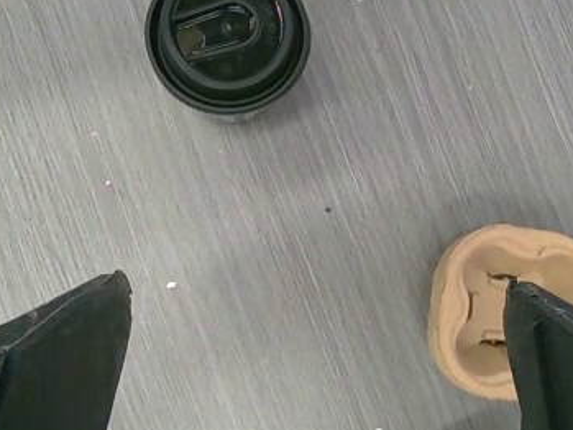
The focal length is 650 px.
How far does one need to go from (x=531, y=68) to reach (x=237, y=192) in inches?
9.30

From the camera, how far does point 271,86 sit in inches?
13.98

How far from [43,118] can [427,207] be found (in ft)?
0.889

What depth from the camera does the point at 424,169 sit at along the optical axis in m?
0.457

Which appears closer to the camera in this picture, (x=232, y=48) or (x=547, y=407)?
(x=547, y=407)

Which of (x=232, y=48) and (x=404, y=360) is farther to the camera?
(x=404, y=360)

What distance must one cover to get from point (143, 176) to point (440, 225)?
0.210m

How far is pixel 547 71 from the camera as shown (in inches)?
18.44

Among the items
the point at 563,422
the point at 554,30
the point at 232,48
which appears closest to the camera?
the point at 563,422

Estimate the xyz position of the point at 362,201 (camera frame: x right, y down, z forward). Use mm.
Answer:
(54, -10, 452)

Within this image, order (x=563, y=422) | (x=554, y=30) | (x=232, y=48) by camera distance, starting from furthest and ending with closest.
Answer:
(x=554, y=30), (x=232, y=48), (x=563, y=422)

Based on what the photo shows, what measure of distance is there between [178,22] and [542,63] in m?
0.278

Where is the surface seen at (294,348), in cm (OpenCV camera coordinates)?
(0.6, 9.2, 44.2)

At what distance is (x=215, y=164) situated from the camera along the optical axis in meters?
0.447

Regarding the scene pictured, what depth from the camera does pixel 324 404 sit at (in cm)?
44.1

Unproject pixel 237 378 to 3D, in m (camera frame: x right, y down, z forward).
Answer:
(-0.033, 0.111, 0.438)

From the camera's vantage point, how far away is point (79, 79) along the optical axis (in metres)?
0.445

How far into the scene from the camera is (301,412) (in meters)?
0.439

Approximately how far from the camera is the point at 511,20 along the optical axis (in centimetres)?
46.9

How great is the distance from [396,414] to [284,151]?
19.9 cm

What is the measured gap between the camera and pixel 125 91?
17.59 inches

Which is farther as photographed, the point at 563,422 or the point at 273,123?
the point at 273,123

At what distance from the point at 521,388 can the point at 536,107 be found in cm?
37.8
